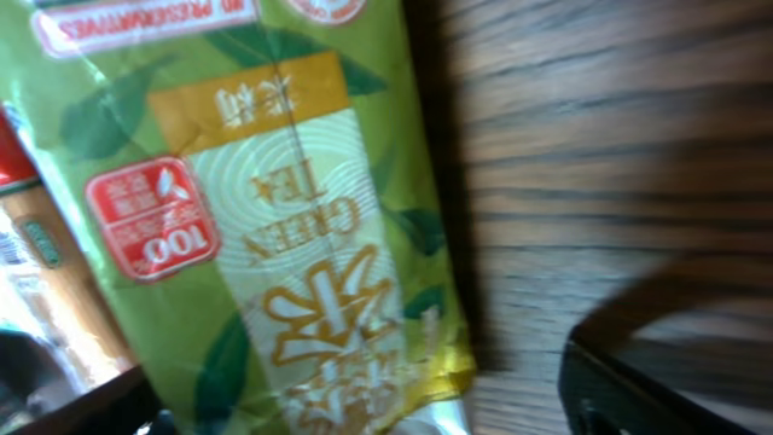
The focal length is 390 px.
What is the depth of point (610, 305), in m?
0.087
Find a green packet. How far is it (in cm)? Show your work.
Location: (221, 131)
Edge pixels: (77, 240), (429, 168)
Size in the image = √((429 - 77)² + (240 - 168)²) = 359 px
Actual size ≈ 6.0 cm
Distance from the camera = focal length · actual size / size in the image = 390 · 6.0 / 359 = 6.5 cm
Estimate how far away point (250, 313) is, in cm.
6.7
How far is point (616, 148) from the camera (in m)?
0.074
